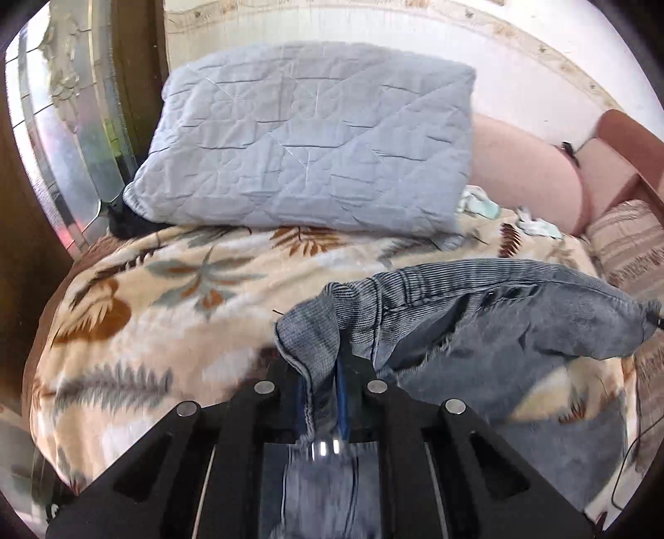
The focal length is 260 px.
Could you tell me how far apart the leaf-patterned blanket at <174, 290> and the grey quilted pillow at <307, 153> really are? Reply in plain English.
The Euclidean distance from the leaf-patterned blanket at <174, 290> to the grey quilted pillow at <307, 153> measures 11.0 inches.
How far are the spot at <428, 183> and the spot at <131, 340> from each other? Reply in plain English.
A string stretched from the spot at <428, 183> to the spot at <131, 340> would measure 19.3 inches.
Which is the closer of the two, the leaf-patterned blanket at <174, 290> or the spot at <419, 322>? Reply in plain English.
Of the leaf-patterned blanket at <174, 290> and the spot at <419, 322>, the lower depth value goes to the spot at <419, 322>.
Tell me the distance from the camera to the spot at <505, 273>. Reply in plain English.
The estimated depth of the spot at <505, 273> from the camera is 6.7 inches.
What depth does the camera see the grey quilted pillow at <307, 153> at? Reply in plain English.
The scene depth at the grey quilted pillow at <307, 153> is 13.6 inches.
